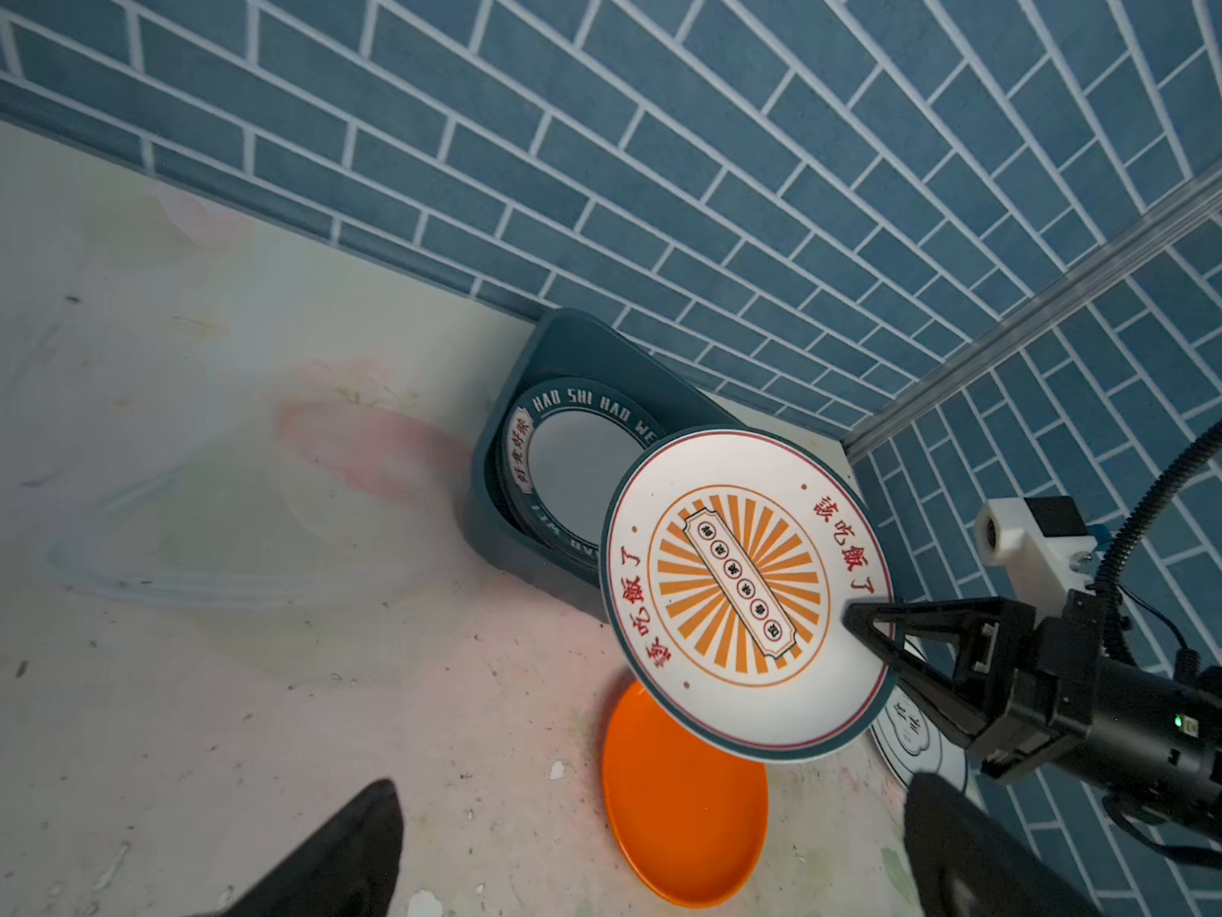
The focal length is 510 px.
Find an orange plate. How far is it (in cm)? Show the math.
Location: (683, 794)
Edge pixels: (603, 759), (758, 861)
Apparent size = √((758 − 603)² + (861 − 759)²) = 186 px
Actual size ≈ 14.0 cm
Distance from the camera = focal length × actual size ÷ apparent size = 510 × 14.0 ÷ 186 = 38.4 cm
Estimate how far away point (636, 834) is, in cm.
35.3
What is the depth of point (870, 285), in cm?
61.3
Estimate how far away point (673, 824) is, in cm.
37.2
